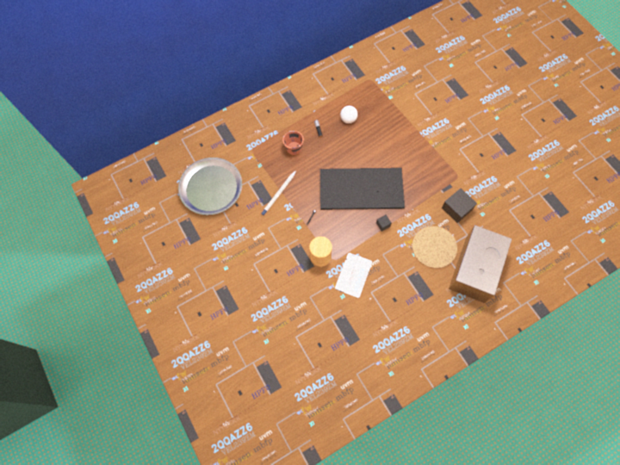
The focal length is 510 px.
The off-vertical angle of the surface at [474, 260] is 90 deg.
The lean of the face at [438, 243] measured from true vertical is 90 deg.
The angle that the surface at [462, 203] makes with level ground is 0 deg.
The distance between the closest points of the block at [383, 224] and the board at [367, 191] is 2 centimetres.
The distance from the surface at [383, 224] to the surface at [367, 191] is 9 centimetres.
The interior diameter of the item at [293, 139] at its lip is 4 centimetres.
